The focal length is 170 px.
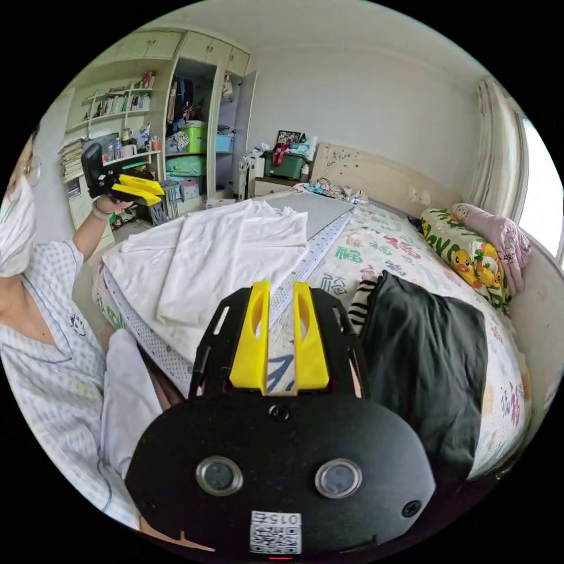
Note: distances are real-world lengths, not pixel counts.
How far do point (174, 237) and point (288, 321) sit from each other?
0.443 m

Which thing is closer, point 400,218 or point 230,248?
point 230,248

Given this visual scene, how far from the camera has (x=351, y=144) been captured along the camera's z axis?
62.52 inches

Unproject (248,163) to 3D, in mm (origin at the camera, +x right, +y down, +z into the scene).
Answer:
(-458, -1649, 1818)

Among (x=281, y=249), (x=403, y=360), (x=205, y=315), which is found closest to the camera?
(x=403, y=360)

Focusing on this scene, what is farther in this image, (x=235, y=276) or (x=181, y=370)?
(x=235, y=276)

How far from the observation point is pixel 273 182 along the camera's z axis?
5.927 feet

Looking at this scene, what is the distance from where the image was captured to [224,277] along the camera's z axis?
348mm

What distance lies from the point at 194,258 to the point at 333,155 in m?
2.351

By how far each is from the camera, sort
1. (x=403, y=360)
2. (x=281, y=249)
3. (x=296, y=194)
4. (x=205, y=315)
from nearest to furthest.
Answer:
(x=403, y=360) < (x=205, y=315) < (x=281, y=249) < (x=296, y=194)

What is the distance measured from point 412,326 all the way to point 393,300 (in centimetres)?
6.1

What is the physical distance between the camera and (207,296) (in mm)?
305

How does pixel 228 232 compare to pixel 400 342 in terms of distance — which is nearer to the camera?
pixel 400 342

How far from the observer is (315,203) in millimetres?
1113

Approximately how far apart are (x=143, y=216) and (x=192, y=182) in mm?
892

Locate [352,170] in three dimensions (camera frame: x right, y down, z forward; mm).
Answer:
(911, -1538, 1748)

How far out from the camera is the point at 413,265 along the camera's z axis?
600 millimetres

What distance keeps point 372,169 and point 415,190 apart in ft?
2.103

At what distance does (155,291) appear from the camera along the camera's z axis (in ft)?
0.992

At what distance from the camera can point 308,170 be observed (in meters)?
1.880

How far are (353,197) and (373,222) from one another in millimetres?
662

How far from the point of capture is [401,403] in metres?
0.148

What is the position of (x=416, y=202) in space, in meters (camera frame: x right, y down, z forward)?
(1.764, -1.111, 1.587)
